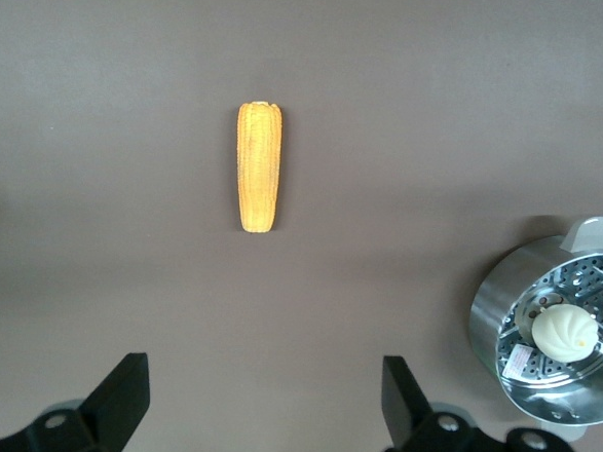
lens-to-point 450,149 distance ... 19.9 inches
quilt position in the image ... No quilt in view
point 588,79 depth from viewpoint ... 19.3 inches
